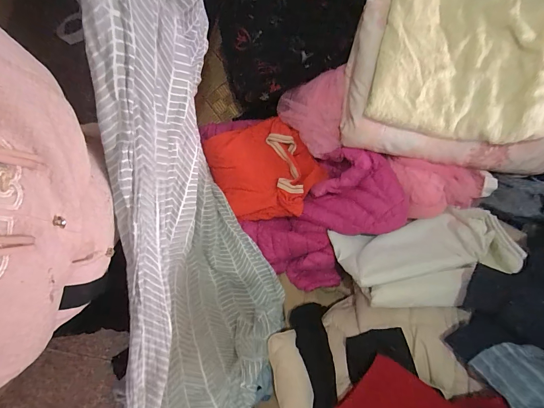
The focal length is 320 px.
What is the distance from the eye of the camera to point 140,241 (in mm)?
393

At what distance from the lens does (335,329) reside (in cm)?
66.3

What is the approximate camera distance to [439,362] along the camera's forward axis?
1.878 ft

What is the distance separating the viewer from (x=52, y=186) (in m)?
0.245

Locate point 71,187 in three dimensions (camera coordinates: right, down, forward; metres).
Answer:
(-0.174, -0.014, 0.259)

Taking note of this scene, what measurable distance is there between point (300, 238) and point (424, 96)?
1.245 ft

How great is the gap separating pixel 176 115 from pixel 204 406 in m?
0.500

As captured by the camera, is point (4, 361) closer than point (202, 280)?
Yes

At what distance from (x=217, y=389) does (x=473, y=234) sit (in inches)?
22.40

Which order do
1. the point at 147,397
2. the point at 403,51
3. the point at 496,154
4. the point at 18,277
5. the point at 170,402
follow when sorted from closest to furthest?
the point at 18,277 < the point at 147,397 < the point at 170,402 < the point at 403,51 < the point at 496,154

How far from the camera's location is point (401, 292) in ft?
2.052

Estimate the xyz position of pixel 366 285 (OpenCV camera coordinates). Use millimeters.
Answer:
(183, 161, 650)

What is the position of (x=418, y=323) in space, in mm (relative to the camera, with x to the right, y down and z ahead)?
(259, 214, 600)

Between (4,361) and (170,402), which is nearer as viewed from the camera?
(4,361)

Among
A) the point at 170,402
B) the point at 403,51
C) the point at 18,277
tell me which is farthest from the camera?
the point at 403,51

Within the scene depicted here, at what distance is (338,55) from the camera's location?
75.2cm

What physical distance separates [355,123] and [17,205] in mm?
631

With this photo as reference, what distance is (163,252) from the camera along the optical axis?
1.534 ft

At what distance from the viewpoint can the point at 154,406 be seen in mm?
420

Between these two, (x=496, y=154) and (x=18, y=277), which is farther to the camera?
(x=496, y=154)

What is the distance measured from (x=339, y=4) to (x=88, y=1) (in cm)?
59.0

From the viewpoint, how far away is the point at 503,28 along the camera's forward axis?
636mm

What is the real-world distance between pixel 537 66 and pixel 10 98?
2.675ft
